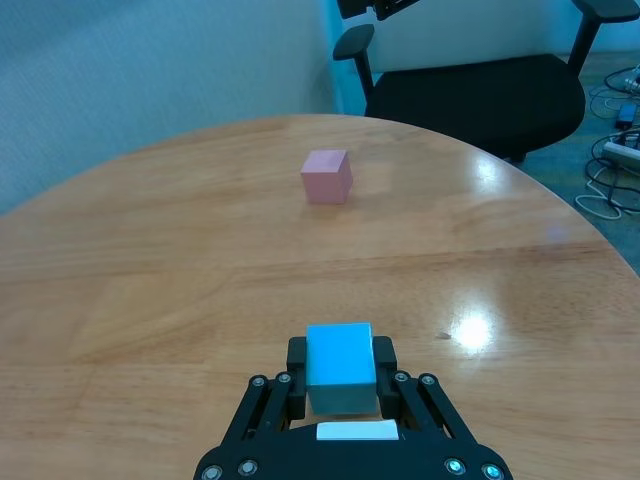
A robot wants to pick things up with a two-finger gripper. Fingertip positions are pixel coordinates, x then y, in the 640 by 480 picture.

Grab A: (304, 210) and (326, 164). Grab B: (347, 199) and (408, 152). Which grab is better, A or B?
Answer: A

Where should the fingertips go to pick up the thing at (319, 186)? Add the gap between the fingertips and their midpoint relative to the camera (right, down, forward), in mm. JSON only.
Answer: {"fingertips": [[300, 185], [361, 186]], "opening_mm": 52, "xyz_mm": [12, -47, 315]}

